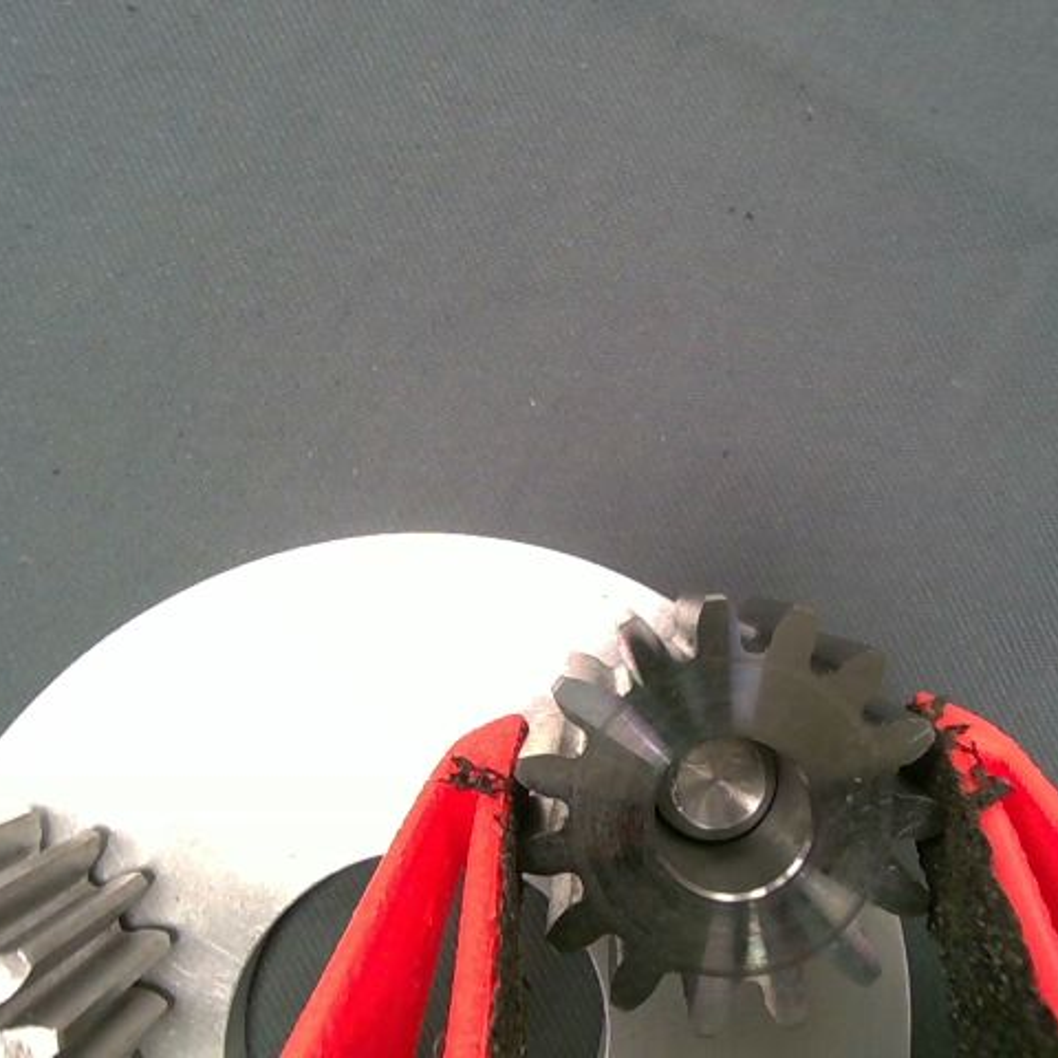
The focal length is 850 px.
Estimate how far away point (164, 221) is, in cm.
12.3
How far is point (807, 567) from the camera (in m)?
0.136
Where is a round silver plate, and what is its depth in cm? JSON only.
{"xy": [263, 730], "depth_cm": 11.8}
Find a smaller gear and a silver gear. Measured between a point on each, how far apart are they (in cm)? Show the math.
Smaller gear: at (721, 823), depth ≈ 8.2 cm
Silver gear: at (51, 946), depth ≈ 9.8 cm
Offset in the image plane ≈ 8.0 cm
Depth offset = 9.8 - 8.2 = 1.6 cm
Total distance = √(offset in the image plane² + depth offset²) = √(8.0² + 1.6²) = 8.2 cm
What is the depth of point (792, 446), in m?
0.137
